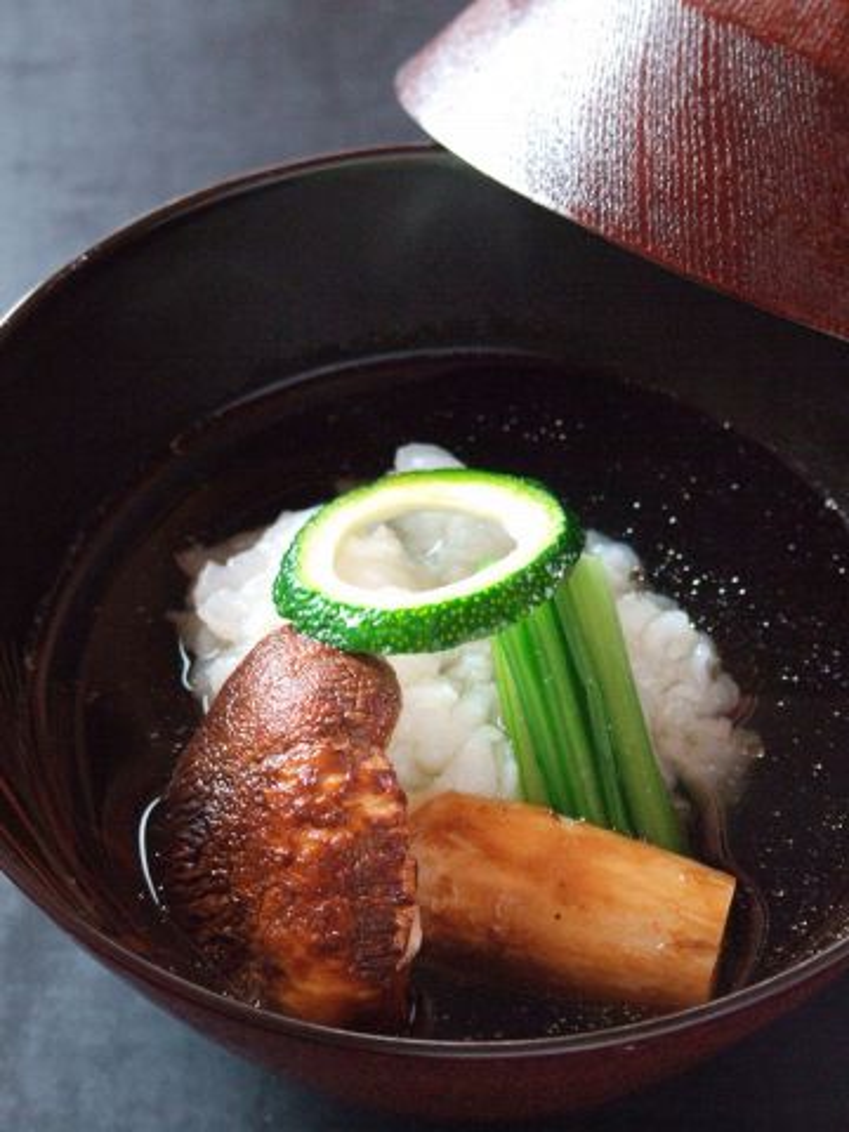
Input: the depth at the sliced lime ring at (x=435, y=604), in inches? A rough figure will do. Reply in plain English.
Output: The sliced lime ring at (x=435, y=604) appears at a camera distance of 12 in.
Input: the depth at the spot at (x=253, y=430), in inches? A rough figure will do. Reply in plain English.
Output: The spot at (x=253, y=430) appears at a camera distance of 15 in.
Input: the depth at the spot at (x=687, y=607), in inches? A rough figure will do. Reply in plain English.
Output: The spot at (x=687, y=607) appears at a camera distance of 14 in.
